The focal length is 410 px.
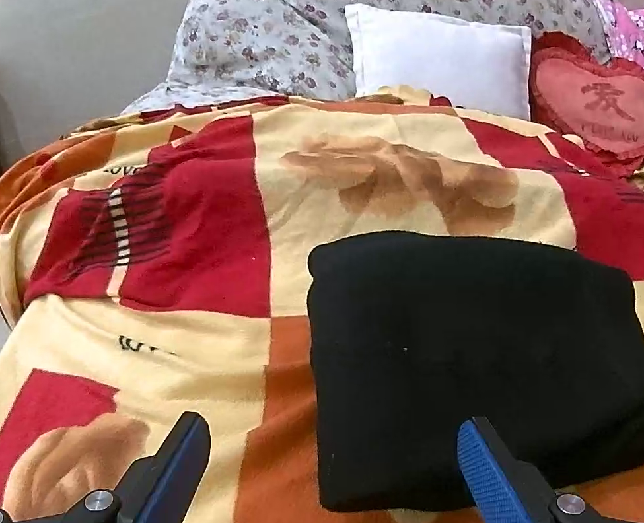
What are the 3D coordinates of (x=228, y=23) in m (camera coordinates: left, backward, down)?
(0.197, -0.746, -0.514)

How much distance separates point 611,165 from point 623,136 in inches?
3.15

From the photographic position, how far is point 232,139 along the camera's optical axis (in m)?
0.361

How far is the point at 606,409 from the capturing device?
144mm

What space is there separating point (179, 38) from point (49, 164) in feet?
1.693

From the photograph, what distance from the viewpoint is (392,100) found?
588mm

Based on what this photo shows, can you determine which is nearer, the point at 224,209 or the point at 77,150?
the point at 224,209

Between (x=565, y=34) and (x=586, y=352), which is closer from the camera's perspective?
(x=586, y=352)

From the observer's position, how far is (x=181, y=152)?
0.323 m

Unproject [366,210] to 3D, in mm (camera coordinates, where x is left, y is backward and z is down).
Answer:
(-31, -286, -37)

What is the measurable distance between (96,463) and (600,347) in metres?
0.270

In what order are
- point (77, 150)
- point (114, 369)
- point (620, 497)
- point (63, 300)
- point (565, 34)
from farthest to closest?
1. point (565, 34)
2. point (77, 150)
3. point (63, 300)
4. point (114, 369)
5. point (620, 497)

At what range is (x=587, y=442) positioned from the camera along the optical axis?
14.2cm

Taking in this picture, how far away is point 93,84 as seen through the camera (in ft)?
3.768

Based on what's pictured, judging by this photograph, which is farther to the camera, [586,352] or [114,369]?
[114,369]

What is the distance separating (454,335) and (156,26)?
129.9 centimetres

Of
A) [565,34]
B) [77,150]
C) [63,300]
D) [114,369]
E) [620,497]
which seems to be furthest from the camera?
[565,34]

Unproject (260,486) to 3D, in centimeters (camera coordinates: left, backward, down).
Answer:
(2.9, -16.5, 10.2)

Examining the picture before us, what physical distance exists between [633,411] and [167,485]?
0.197 metres

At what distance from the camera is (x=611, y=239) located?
10.40 inches

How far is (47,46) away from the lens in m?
1.039

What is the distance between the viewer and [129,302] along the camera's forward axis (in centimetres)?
26.0

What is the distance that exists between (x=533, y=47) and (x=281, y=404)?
88.5cm
